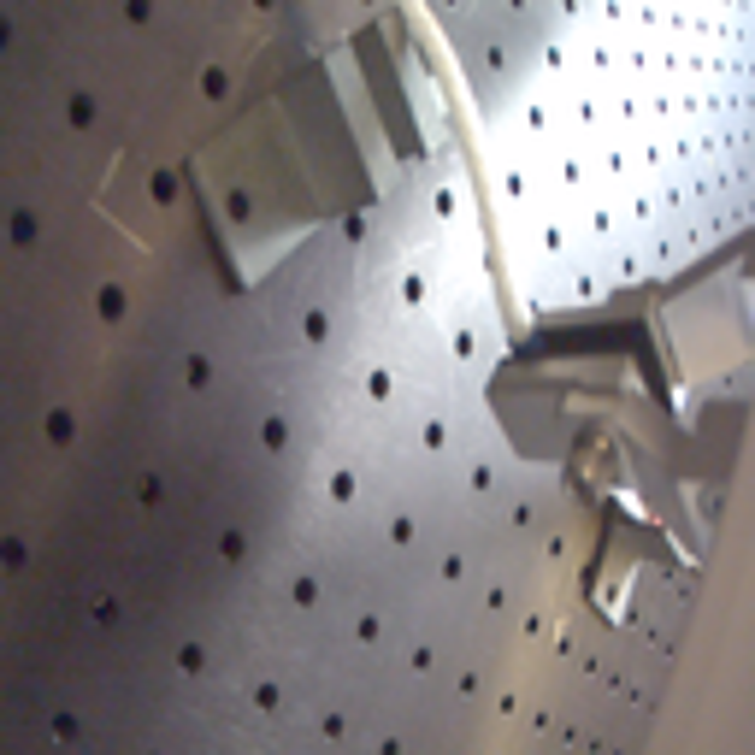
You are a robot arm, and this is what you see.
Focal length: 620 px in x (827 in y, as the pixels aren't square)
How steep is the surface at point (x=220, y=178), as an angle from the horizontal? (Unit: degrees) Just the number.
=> 2
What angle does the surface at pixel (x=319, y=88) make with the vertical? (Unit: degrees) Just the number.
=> 1
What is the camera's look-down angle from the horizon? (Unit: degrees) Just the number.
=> 54
